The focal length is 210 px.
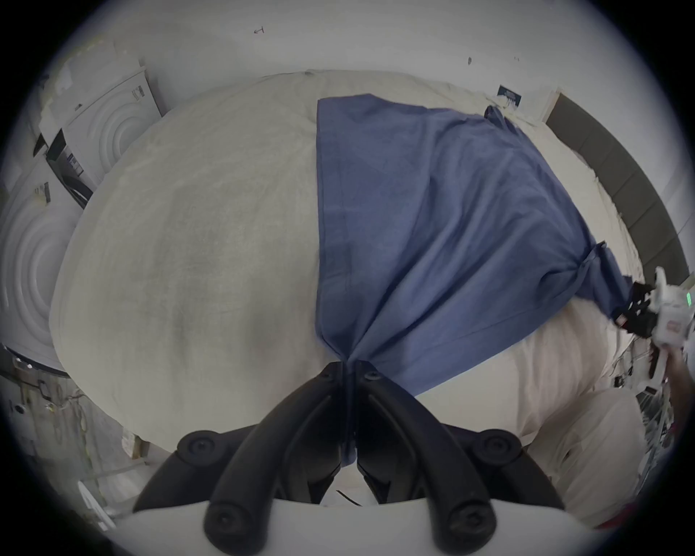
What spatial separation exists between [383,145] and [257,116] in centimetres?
26.8

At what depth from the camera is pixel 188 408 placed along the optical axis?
11.6 centimetres

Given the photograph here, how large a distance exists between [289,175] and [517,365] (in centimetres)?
31.3

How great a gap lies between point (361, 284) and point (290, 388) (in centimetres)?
9.6

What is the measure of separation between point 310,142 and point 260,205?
126mm

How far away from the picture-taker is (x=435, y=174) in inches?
8.65

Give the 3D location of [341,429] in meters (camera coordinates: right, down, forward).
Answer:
(-0.003, 0.073, 0.083)

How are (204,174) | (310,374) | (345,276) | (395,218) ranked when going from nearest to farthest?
(310,374)
(345,276)
(395,218)
(204,174)

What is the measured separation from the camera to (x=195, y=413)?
0.379ft

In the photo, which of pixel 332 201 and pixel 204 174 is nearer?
pixel 332 201

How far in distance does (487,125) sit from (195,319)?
2.004 feet

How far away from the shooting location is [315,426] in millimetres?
63

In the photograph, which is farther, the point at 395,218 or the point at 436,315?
the point at 395,218

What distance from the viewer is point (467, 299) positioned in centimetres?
15.7

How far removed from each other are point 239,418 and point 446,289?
0.651 feet

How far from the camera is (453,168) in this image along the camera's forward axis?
8.84 inches

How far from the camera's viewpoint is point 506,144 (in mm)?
276

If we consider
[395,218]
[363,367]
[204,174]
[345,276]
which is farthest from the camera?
[204,174]

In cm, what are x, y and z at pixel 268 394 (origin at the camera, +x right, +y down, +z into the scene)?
(-5.8, 8.4, 12.9)

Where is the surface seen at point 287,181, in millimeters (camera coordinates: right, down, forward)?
(-68, -109, 209)

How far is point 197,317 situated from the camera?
0.483 ft

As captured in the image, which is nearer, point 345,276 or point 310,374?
point 310,374

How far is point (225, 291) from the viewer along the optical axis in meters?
0.158
